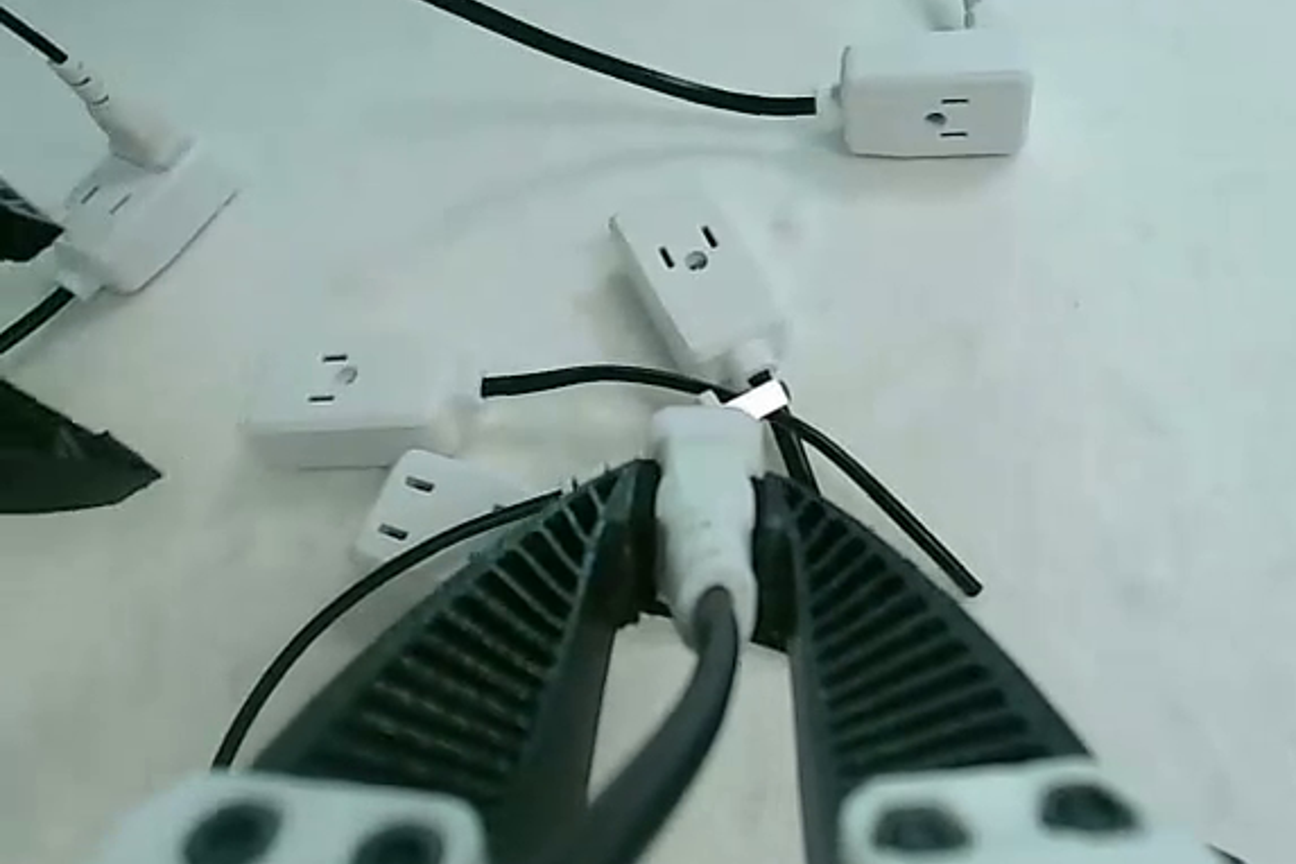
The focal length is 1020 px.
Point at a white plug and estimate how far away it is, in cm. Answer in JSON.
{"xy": [706, 444], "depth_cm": 14.3}
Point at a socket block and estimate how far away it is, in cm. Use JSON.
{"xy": [690, 261], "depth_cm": 25.5}
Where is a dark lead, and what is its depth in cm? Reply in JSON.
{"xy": [899, 510], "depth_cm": 22.8}
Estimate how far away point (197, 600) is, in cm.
23.8
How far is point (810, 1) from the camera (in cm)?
33.7
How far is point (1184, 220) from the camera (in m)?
0.273
